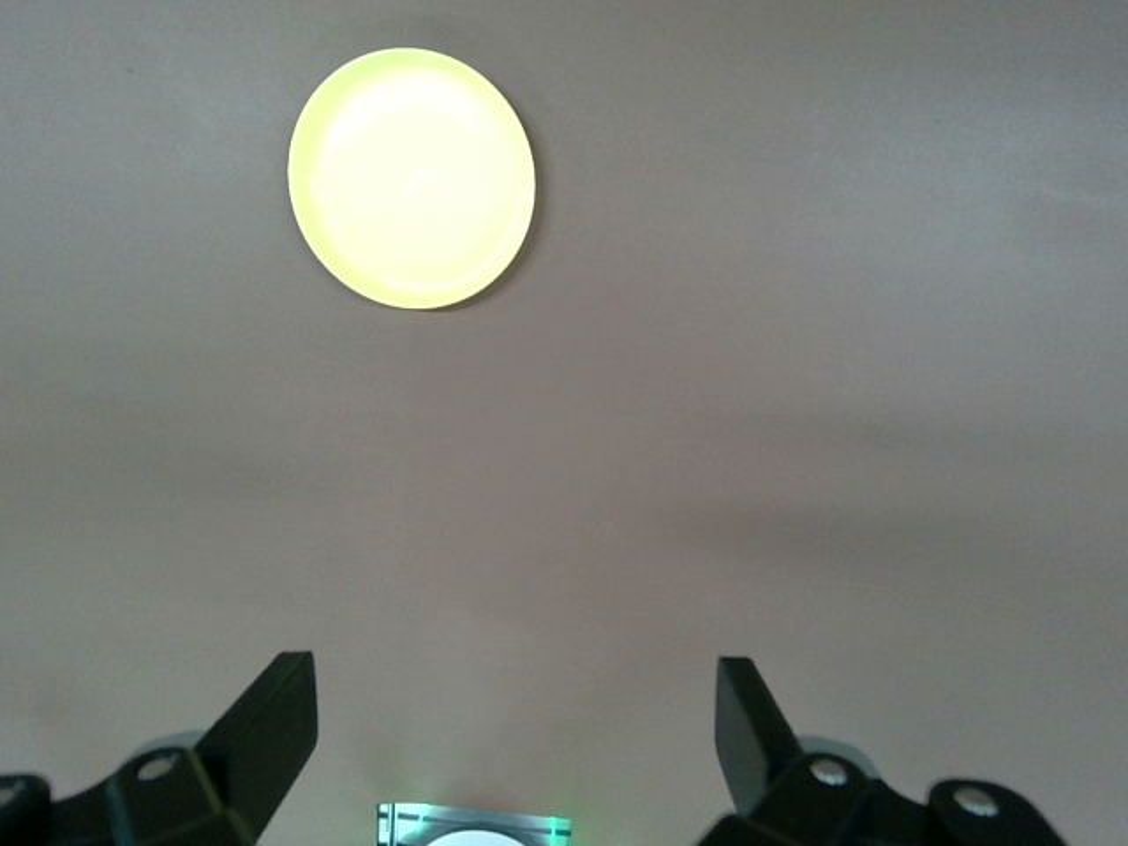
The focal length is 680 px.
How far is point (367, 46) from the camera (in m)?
0.500
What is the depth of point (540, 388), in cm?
56.1
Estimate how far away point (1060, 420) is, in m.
0.556
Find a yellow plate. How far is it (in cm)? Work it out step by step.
Pixel: (413, 177)
Opposite edges: (320, 86), (503, 270)
Span in the image = √((503 − 320)² + (270 − 86)²) = 260 px
Actual span ≈ 18.8 cm
Depth = focal length × actual span / span in the image = 680 × 18.8 / 260 = 49.2 cm
